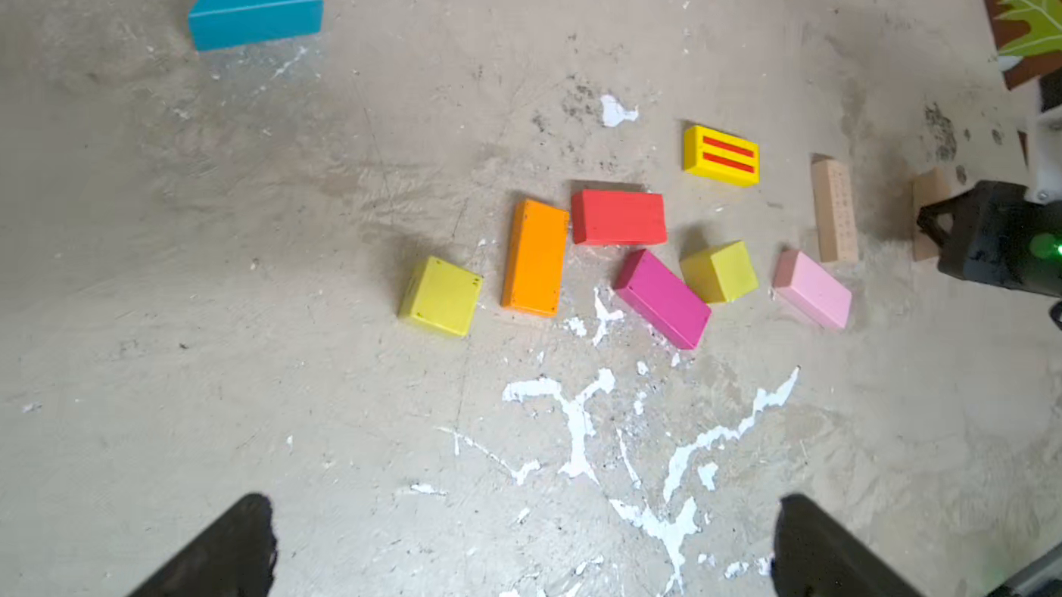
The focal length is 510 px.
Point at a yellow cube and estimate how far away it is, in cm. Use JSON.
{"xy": [443, 292], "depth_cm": 24.3}
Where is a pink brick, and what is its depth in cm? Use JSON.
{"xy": [655, 292], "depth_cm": 31.2}
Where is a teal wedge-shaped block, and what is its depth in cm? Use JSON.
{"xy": [256, 5], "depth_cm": 23.0}
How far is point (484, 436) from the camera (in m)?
0.269
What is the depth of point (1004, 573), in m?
0.431
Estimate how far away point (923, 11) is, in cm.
52.9
